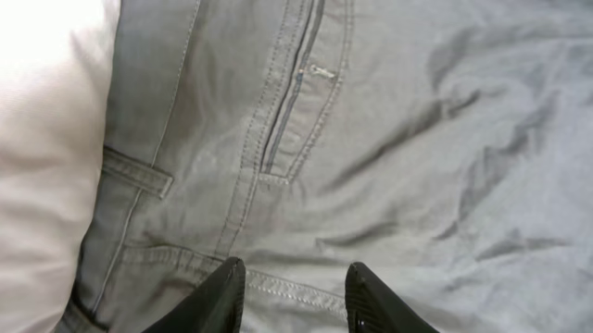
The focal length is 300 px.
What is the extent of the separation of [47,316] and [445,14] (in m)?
0.282

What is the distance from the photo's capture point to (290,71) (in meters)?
0.181

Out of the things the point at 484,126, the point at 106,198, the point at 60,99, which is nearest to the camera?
the point at 60,99

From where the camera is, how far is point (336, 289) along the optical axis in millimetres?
212

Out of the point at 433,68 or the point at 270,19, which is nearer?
the point at 270,19

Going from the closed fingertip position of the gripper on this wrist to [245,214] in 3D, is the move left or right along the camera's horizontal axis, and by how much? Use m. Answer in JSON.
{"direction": "left", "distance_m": 0.031}

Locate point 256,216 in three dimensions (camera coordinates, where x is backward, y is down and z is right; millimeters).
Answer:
(-188, 31, -26)

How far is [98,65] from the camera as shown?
131 millimetres

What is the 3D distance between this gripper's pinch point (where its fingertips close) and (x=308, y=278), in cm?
11.8

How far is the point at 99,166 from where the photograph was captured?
142mm

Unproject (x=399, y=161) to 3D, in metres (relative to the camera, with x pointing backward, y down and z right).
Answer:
(-0.213, -0.004, 0.073)

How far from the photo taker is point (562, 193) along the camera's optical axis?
268 millimetres

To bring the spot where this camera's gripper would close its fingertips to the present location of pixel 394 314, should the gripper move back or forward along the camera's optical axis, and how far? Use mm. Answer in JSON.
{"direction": "back", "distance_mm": 34}

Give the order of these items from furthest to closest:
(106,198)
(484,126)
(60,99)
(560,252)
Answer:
(560,252), (484,126), (106,198), (60,99)

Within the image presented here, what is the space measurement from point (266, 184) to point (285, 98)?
5.4 cm

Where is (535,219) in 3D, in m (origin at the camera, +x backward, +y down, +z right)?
(-0.262, 0.046, 0.210)

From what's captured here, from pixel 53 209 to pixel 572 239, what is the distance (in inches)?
15.62

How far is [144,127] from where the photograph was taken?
162mm

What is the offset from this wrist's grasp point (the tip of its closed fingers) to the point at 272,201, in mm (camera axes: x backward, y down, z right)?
(-94, -12, -14)

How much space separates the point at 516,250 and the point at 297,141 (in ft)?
0.733

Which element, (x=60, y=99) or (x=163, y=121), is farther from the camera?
(x=163, y=121)

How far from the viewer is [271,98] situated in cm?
18.0

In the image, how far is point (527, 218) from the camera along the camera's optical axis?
25.9 centimetres

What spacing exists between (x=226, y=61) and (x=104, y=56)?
0.197ft

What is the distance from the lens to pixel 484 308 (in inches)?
10.21

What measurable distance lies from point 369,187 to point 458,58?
0.114 m

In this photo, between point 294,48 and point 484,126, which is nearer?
point 294,48
